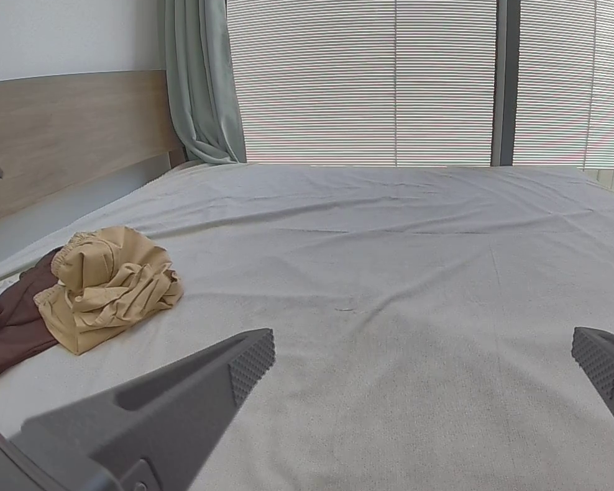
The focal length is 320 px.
Question: How far from the camera would you say pixel (525,452) is?
Answer: Roughly 28.1 cm.

Question: How far is pixel (575,13) from where the picture was taken?
Answer: That's 82.1 cm.

Question: Tell me the distance between pixel (552,34) and pixel (248,52).
Answer: 148.2 cm

Question: quick q: pixel (345,326) under 100 cm from the cam? True or false?
Answer: True

Question: Which of pixel (586,157) and pixel (248,52) is the camera farther from?
Answer: Pixel (248,52), by depth.

Question: At what distance from the camera does pixel (552,34) appear?
Answer: The camera is 91.1 cm from pixel (552,34).

